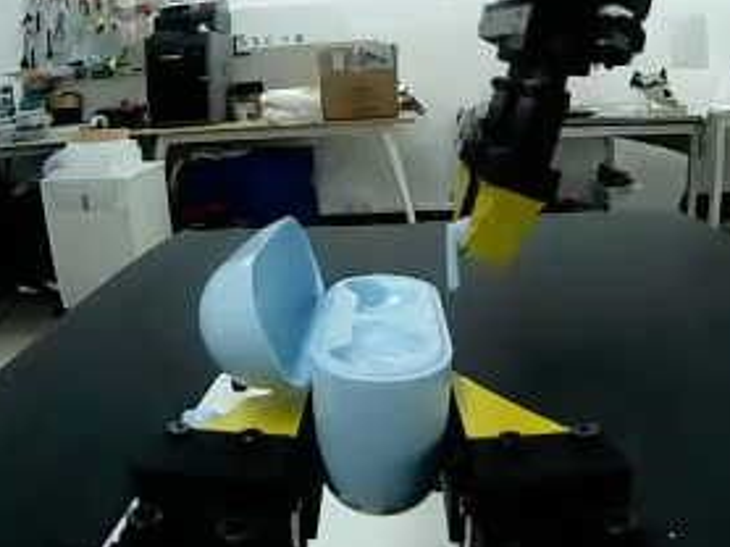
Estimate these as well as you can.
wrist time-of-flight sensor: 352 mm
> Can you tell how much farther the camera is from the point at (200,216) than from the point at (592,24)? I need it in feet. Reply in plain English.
The distance from the camera to the point at (200,216) exceeds that to the point at (592,24) by 8.6 ft.
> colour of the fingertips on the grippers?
Yellow.
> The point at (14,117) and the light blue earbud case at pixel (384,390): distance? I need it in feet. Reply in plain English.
The segment joining the point at (14,117) and the light blue earbud case at pixel (384,390) has a length of 11.8 ft.
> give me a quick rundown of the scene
A black gripper with yellow tips is holding an open light blue earbud case over a dark table. A second arm at upper right is holding a small light blue piece near the case. Behind them are workbenches with a cardboard box, a black machine and assorted clutter against a white wall.
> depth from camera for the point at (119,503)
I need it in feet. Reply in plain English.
From the viewpoint of this photo, the point at (119,503) is 0.8 ft away.
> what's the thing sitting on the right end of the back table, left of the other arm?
It's a brown cardboard box.
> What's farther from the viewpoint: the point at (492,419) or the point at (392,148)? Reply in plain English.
Between the point at (392,148) and the point at (492,419), the one that lies farther from the camera is the point at (392,148).
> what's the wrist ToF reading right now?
The wrist time-of-flight sensor reads 352 mm.
